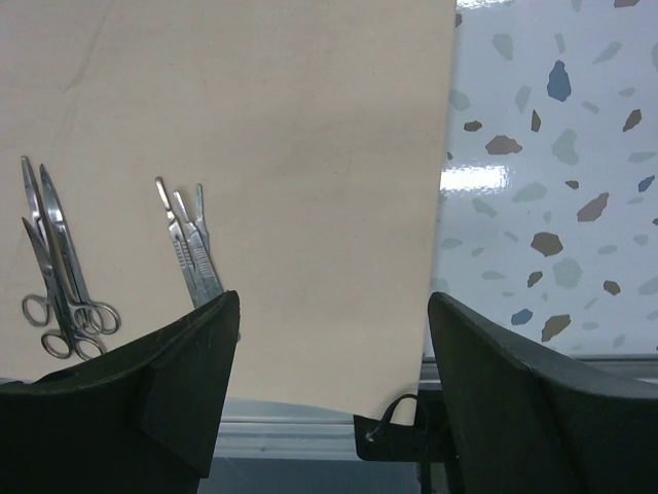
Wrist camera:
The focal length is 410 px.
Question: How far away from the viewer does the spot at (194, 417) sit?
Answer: 10 cm.

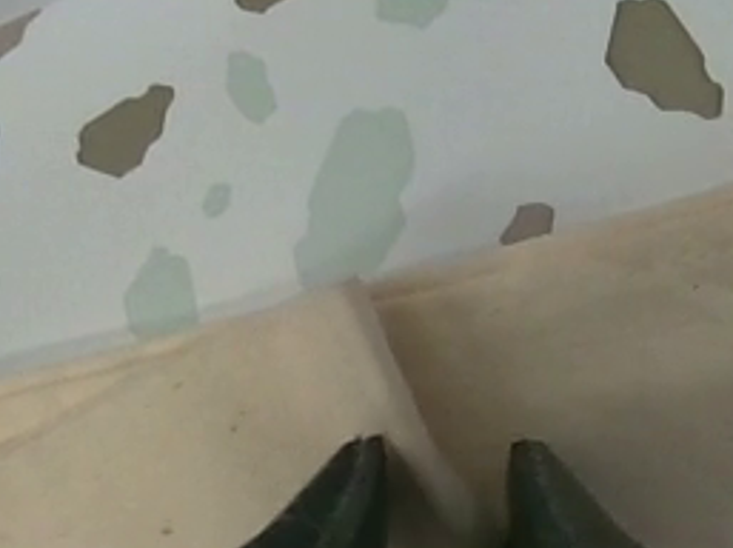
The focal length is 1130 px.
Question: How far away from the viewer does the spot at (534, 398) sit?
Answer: 15 cm.

